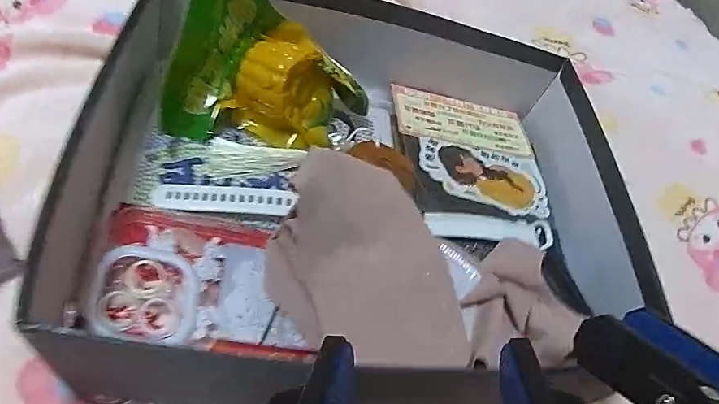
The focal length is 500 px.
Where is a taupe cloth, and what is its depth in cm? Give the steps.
Location: (513, 297)
Edges: (461, 305), (559, 301)
Apparent size = sqrt((559 - 461)^2 + (305 - 301)^2) = 98 px
Actual size: about 4.9 cm
Distance from the camera = focal length * actual size / apparent size = 500 * 4.9 / 98 = 25.0 cm
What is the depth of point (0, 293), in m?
0.197
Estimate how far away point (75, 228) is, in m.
0.182
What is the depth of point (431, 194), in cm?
30.5
